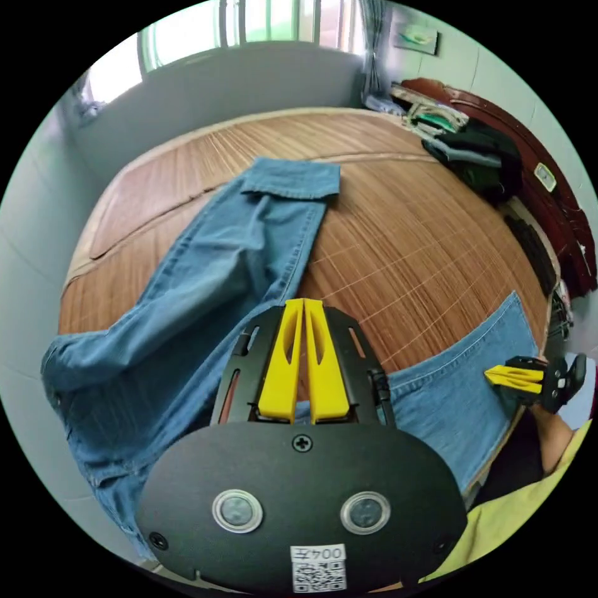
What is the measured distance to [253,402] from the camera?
0.061 meters

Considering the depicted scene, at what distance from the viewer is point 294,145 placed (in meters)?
0.426

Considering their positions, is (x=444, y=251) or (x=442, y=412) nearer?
(x=442, y=412)

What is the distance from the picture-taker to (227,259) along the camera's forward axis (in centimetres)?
23.7

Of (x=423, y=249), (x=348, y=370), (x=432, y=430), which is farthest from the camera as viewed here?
(x=423, y=249)

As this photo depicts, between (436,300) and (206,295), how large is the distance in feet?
1.063

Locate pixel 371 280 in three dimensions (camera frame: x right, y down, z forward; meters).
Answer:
(0.101, -0.027, 0.236)

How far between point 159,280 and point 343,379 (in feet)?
0.965

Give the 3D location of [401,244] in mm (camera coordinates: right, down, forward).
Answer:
(174, -95, 267)

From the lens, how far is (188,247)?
0.251m

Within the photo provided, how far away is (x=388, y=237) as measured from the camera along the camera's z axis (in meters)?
0.270

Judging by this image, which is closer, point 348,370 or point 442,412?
point 348,370

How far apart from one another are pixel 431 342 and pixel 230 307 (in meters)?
0.274

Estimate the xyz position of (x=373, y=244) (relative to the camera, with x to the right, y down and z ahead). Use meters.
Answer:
(0.118, -0.088, 0.263)

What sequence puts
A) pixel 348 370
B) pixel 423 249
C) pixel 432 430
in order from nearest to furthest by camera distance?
pixel 348 370 → pixel 432 430 → pixel 423 249

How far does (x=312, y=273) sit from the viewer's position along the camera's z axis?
0.777 feet

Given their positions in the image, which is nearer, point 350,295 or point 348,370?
point 348,370

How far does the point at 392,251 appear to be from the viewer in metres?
0.259

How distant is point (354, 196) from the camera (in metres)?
0.315

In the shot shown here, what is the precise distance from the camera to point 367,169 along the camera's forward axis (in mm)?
374

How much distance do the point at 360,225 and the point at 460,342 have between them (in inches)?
9.83

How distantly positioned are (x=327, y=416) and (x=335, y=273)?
20.0cm

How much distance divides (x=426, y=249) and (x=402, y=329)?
0.557ft
